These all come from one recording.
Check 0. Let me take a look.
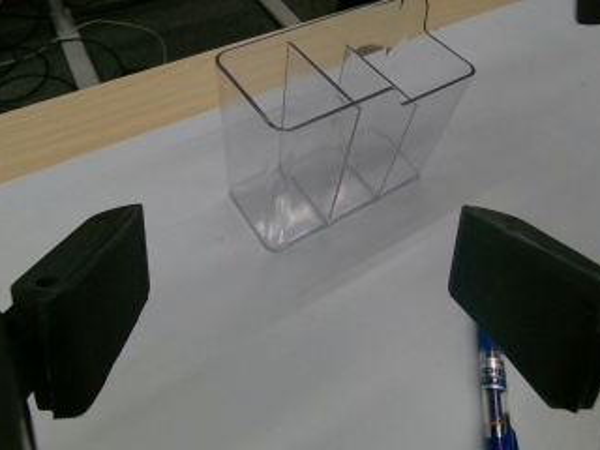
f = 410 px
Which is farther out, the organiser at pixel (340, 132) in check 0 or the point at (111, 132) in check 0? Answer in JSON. {"estimate": "point at (111, 132) in check 0"}
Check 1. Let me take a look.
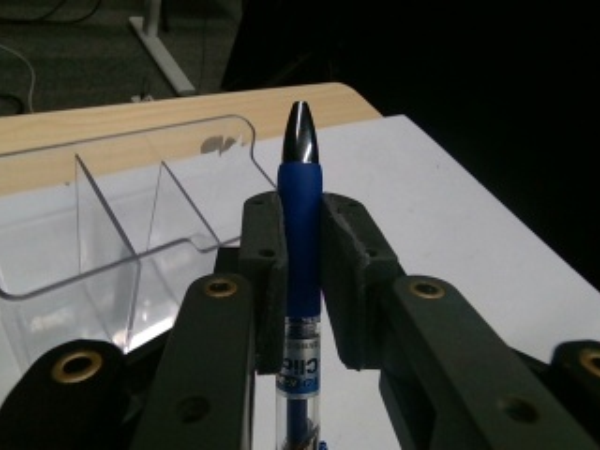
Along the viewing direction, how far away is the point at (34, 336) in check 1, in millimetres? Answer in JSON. {"estimate_mm": 135}
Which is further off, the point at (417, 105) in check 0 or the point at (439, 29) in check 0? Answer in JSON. {"estimate": "point at (439, 29) in check 0"}
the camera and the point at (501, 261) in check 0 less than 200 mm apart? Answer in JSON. {"estimate": true}
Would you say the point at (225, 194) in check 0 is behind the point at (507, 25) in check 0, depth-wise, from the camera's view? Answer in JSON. {"estimate": false}
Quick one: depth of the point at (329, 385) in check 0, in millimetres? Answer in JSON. {"estimate_mm": 211}
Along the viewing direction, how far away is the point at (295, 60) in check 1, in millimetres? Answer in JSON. {"estimate_mm": 1295}
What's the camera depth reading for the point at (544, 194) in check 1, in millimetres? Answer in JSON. {"estimate_mm": 940}
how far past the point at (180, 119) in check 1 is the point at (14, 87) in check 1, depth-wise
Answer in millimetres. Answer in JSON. {"estimate_mm": 762}
